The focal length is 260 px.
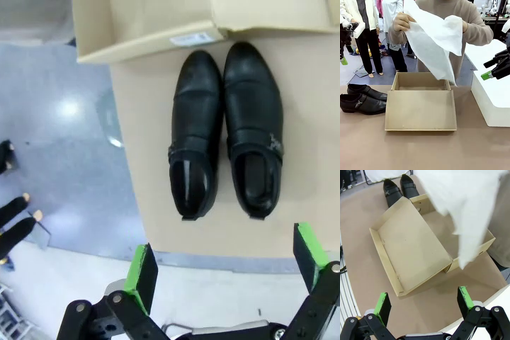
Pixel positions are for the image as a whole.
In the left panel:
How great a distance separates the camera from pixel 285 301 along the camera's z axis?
1.59m

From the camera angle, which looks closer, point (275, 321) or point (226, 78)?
point (226, 78)

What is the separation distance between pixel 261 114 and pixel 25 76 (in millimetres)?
1949

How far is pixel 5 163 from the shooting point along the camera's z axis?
2.03m

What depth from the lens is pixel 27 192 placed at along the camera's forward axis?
2139 mm

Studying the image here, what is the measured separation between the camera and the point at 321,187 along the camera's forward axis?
0.40 m

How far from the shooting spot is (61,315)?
9.491ft

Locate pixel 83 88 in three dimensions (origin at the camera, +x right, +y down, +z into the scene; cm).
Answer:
(-56.3, -52.7, 154.2)

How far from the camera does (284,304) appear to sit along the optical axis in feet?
5.23

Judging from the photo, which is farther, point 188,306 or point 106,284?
point 106,284

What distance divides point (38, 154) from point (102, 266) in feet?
3.63

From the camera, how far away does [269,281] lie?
5.127 ft

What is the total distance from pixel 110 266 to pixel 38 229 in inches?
33.65

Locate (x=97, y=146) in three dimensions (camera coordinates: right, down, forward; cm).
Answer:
(-47.7, -15.3, 165.7)

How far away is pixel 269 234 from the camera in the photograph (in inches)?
18.52

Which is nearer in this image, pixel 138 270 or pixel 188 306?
pixel 138 270

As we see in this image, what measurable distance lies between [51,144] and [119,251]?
985 millimetres
